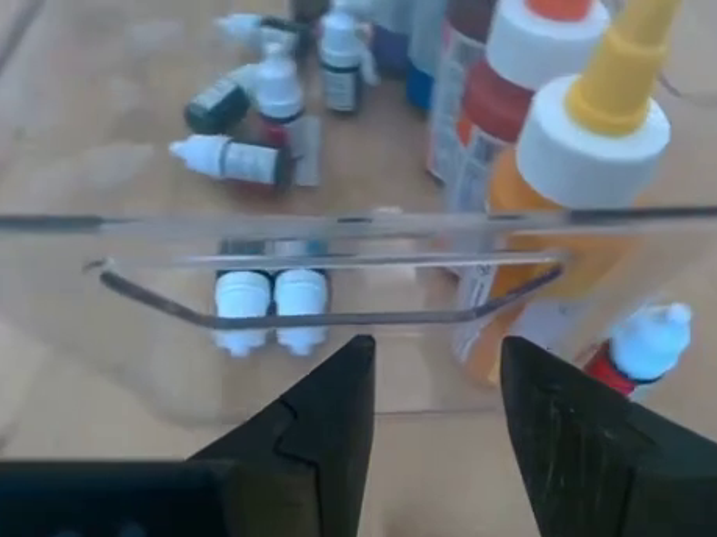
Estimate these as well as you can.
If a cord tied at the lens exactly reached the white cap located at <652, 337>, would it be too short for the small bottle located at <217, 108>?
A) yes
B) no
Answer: A)
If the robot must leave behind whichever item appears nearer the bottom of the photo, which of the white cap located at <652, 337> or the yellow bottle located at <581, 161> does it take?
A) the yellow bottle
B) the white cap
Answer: A)
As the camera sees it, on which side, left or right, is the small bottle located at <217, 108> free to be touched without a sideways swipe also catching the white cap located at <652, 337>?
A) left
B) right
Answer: A)
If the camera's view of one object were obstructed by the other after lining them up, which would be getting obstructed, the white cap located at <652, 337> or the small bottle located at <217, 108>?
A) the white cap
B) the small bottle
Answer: B)
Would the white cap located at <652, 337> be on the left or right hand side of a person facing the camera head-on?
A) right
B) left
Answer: B)
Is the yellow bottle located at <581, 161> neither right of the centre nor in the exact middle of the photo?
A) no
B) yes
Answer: A)
